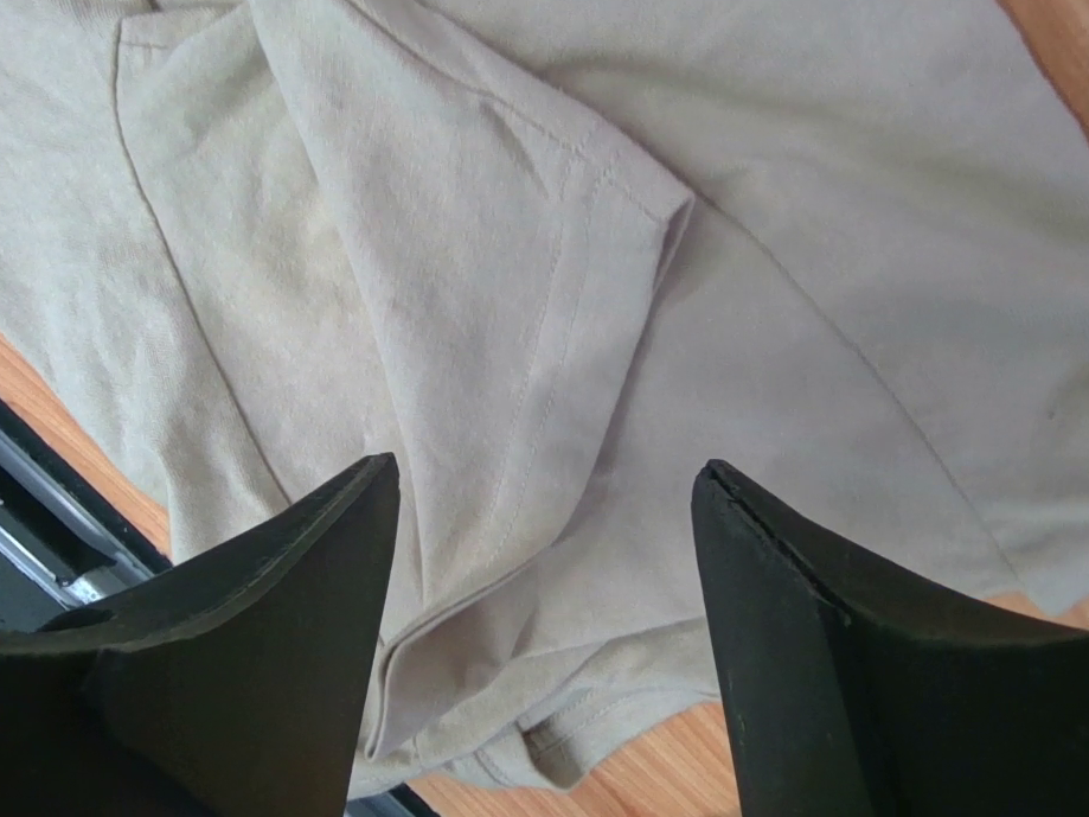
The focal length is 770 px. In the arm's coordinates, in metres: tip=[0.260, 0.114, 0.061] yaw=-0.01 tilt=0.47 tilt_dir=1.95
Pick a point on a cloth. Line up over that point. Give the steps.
Cloth: at (571, 228)
Spot straight below the gripper: (576, 380)
Gap right in the image: about -0.001 m
Gap up in the image: about 0.038 m
Image right, in the arm's axes = (cos(yaw), sin(yaw)) = (cos(-0.01), sin(-0.01)) = (1.000, -0.010)
Image up, in the arm's axes = (-sin(yaw), cos(yaw)) = (0.010, 1.000)
Move = gap right * image right + gap up * image up = -0.001 * (1.000, -0.010) + 0.038 * (0.010, 1.000) = (-0.001, 0.038) m
New position = tip + move = (0.260, 0.114) + (-0.001, 0.038) = (0.259, 0.152) m
Length of the move = sqrt((-0.001)^2 + 0.038^2) = 0.038 m
Lined up before the move (within 0.02 m)? 0.038 >= 0.02, so no
